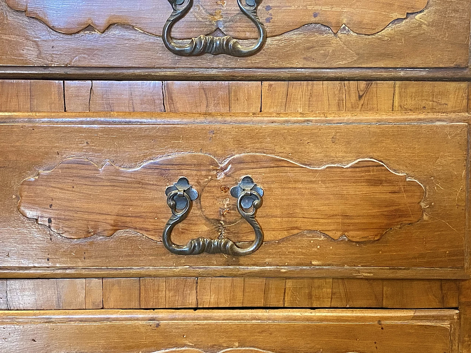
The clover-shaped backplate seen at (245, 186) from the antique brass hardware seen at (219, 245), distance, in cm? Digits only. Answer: 6.6
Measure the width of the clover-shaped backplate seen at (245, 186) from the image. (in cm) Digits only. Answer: 3.0
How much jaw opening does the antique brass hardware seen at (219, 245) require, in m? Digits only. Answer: 0.088
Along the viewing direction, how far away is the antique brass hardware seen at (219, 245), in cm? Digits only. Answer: 53.2
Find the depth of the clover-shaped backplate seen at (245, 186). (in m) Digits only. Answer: 0.523
